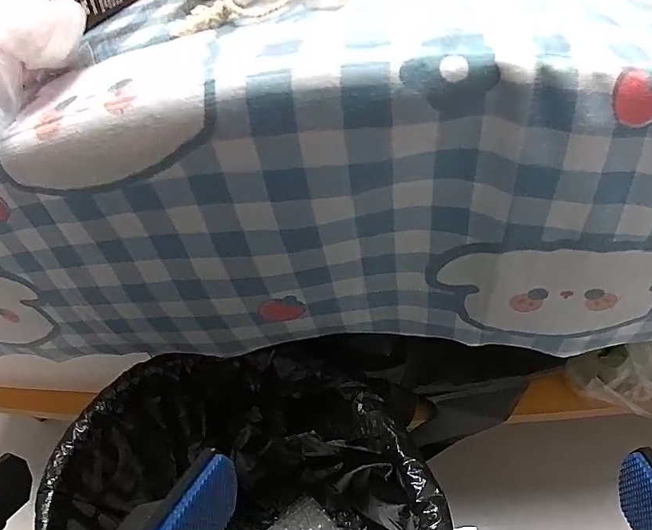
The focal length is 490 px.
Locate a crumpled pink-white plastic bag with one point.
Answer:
[27,8]

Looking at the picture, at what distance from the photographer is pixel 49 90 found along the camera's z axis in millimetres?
179

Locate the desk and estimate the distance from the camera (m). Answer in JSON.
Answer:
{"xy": [421, 189], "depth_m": 0.171}

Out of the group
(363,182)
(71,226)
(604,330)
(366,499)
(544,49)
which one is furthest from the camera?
(366,499)

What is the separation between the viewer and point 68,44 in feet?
0.55

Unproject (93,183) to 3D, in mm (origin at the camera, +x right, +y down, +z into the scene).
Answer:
(-93, -33, 174)

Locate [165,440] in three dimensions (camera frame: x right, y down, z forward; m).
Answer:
(-0.131, 0.131, 0.348)

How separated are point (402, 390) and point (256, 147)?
238 millimetres

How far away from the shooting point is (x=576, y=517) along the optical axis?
416mm

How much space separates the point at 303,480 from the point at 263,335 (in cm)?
24.4

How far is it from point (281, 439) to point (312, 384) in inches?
2.84

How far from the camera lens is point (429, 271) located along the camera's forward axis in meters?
0.22

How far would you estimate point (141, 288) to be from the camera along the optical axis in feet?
0.75

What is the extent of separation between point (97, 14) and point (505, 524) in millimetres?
557

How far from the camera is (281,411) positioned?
0.32 metres

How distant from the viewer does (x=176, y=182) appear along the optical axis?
0.567 ft

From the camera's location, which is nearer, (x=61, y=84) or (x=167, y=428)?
(x=61, y=84)

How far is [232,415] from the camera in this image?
0.35 metres

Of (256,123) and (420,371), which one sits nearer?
(256,123)
